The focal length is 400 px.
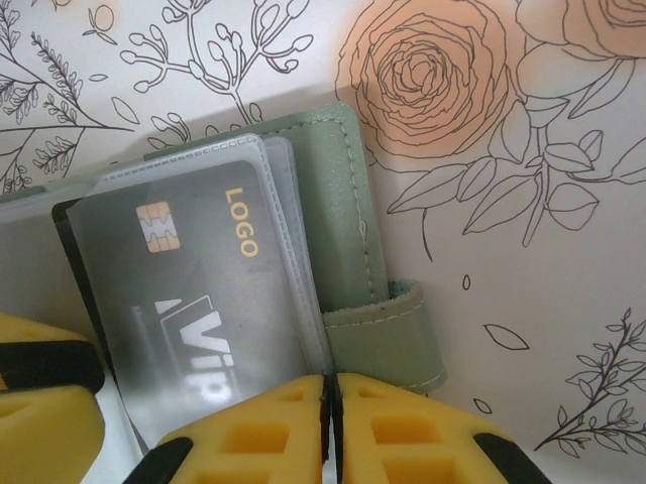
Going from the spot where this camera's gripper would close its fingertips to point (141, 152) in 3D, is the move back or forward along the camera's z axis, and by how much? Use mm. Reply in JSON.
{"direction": "forward", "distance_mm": 17}

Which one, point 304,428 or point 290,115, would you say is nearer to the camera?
point 304,428

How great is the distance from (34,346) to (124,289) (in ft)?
0.09

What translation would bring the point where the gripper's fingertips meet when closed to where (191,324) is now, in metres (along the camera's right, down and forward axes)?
(-0.033, -0.016, 0.000)

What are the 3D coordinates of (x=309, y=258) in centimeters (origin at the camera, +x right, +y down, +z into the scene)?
(-0.4, 0.4, 8.6)

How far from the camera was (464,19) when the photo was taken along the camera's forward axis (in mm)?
81

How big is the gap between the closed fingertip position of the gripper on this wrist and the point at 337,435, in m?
0.01

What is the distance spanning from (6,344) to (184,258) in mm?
49

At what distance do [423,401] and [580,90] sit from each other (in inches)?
2.68

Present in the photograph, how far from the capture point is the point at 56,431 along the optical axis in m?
0.07

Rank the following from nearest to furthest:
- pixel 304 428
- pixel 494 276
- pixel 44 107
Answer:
pixel 304 428 → pixel 494 276 → pixel 44 107

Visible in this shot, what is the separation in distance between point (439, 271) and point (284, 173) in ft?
0.14

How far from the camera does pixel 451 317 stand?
0.09 m

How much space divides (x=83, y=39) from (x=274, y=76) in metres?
0.06

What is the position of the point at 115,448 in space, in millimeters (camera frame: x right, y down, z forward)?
(-61, 60, 113)

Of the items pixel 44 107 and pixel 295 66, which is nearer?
pixel 295 66

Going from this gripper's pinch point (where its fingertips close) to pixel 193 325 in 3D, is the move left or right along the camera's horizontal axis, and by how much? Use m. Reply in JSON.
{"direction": "left", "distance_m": 0.033}

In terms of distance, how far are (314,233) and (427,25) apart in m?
0.05

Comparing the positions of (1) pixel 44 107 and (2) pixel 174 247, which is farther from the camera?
(1) pixel 44 107

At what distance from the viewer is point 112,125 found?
11.2 cm

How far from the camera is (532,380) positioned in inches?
3.42

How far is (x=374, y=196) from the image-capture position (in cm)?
9.2

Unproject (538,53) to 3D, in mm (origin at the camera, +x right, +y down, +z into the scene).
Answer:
(43, -38, 78)

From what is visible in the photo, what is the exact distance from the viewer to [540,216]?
82mm

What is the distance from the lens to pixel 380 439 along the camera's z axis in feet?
0.23

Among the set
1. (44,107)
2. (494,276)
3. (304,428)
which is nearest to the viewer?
(304,428)

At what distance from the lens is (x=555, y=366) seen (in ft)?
0.28
